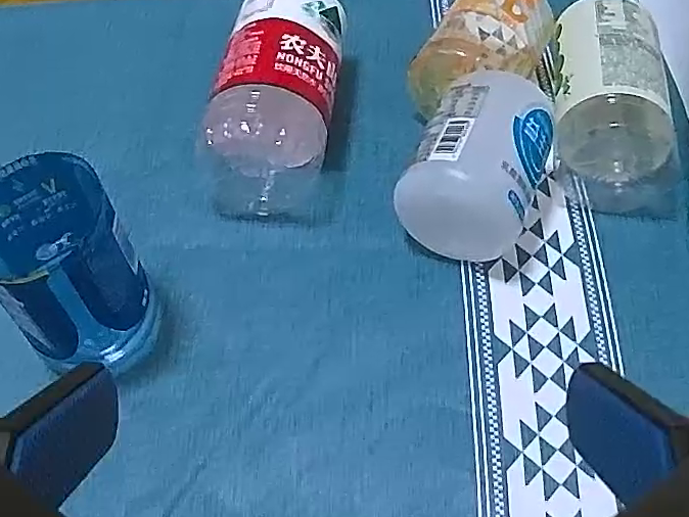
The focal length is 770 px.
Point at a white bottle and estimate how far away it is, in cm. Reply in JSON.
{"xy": [464, 197], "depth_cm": 32.0}
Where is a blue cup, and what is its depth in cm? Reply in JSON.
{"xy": [38, 230], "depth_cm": 32.0}
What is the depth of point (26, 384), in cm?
32.6
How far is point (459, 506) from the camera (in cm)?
28.4
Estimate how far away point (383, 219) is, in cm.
37.5
